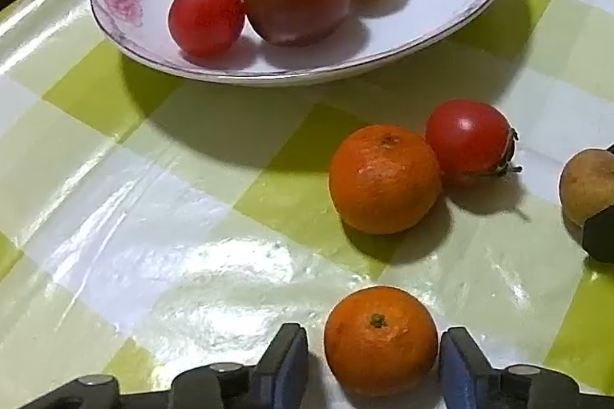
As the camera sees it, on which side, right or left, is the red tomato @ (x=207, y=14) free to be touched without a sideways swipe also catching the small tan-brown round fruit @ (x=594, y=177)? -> left
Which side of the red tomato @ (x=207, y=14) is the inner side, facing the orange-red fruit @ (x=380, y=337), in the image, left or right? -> right
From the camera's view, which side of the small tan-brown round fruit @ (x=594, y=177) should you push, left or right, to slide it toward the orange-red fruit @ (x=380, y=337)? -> right
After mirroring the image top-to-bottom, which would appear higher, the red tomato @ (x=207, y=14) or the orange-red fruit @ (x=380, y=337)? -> the orange-red fruit
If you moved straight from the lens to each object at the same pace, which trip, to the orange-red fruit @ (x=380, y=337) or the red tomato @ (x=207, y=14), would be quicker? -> the orange-red fruit
